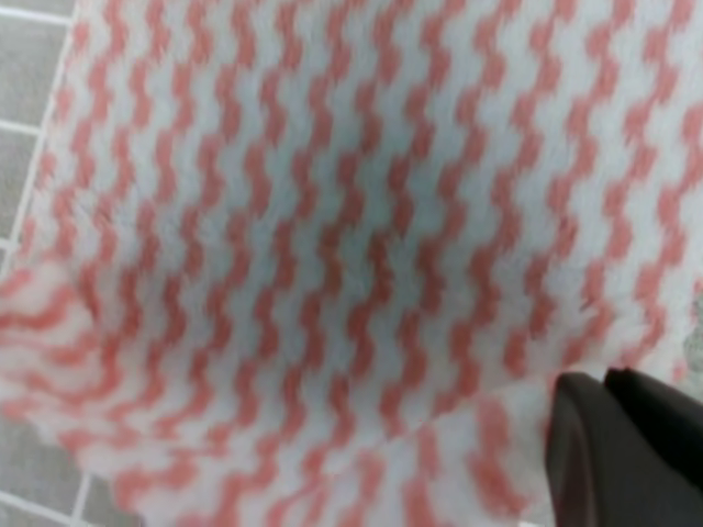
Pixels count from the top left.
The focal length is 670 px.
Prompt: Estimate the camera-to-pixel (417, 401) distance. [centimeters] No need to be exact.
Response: 18 cm

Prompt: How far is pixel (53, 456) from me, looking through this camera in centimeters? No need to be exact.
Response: 20 cm

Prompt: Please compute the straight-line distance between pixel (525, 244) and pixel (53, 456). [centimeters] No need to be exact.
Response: 15 cm

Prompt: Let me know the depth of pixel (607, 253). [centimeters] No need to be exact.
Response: 18 cm

